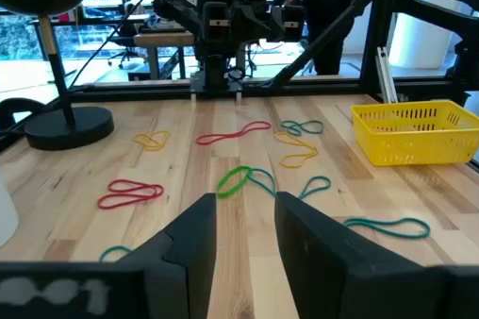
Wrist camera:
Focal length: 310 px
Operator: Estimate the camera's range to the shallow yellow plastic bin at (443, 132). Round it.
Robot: 39 cm
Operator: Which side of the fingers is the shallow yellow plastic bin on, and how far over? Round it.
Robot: Right: 28 cm
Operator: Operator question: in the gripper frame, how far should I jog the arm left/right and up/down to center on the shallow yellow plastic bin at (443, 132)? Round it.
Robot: Right: 28 cm; down: 5 cm
